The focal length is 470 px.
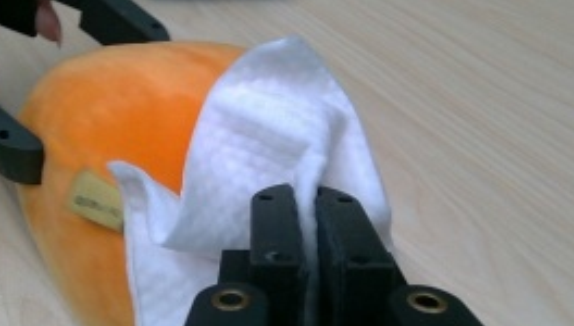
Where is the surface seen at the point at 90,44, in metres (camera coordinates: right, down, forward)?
(-0.136, -0.082, 0.321)

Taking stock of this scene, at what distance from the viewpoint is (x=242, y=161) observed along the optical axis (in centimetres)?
12.7

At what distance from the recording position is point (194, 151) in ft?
0.40

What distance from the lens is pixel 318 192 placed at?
0.370 feet

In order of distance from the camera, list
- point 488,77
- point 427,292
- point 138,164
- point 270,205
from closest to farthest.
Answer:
1. point 427,292
2. point 270,205
3. point 138,164
4. point 488,77

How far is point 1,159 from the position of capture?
134mm

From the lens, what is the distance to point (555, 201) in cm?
24.3

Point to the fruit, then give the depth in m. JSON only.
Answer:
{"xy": [107, 114], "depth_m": 0.131}

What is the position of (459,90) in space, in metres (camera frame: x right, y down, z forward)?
(0.104, -0.044, 0.296)

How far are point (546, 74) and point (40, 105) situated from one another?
0.29 meters

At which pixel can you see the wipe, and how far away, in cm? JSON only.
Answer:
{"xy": [272, 146], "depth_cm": 12.9}

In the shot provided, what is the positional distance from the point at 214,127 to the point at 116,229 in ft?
0.12

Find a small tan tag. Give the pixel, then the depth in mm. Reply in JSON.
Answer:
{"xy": [96, 198], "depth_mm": 122}

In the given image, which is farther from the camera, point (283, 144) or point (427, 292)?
point (283, 144)

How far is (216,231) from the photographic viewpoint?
0.12m

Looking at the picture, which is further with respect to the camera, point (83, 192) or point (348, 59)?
point (348, 59)

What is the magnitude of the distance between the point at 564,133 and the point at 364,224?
23.4 cm

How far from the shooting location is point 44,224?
14.6 cm

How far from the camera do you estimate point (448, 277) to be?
0.21 meters

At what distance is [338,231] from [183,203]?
0.151 feet
